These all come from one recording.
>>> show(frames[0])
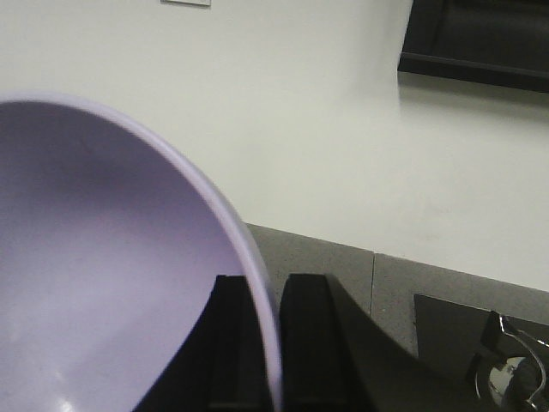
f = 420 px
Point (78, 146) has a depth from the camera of 13 cm.
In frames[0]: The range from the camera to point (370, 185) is 70 cm.
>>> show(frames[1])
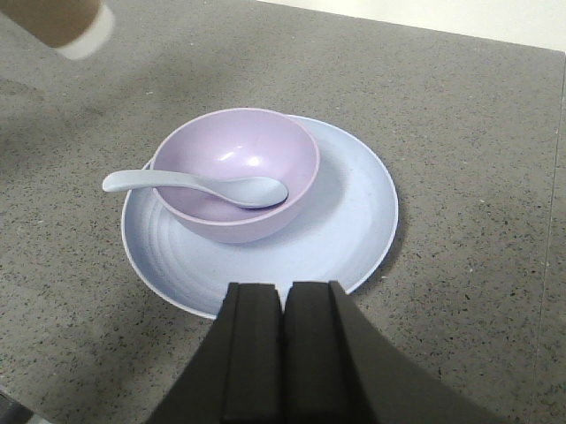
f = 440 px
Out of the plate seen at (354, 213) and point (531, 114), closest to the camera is the plate seen at (354, 213).
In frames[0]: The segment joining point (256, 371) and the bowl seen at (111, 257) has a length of 10 cm.
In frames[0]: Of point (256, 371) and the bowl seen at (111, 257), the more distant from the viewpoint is the bowl seen at (111, 257).
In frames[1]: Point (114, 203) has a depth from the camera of 40 cm.
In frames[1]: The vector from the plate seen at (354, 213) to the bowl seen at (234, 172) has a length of 12 cm.
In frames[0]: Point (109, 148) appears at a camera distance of 13 cm.
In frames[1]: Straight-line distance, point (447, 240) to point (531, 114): 21 cm.
